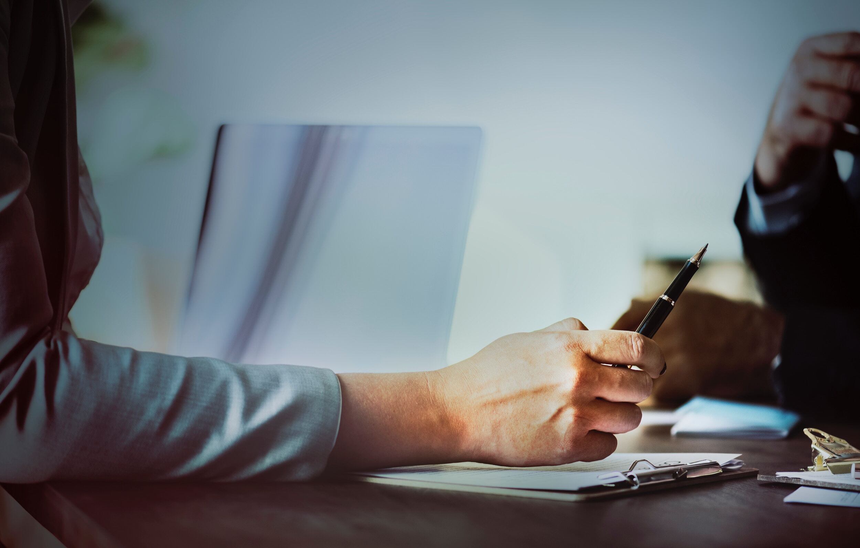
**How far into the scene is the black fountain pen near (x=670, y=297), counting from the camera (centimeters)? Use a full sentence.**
In camera coordinates, the black fountain pen near (x=670, y=297) has a depth of 43.4 centimeters.

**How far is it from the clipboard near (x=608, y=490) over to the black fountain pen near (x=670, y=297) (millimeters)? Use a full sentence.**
The clipboard near (x=608, y=490) and the black fountain pen near (x=670, y=297) sit about 137 millimeters from each other.

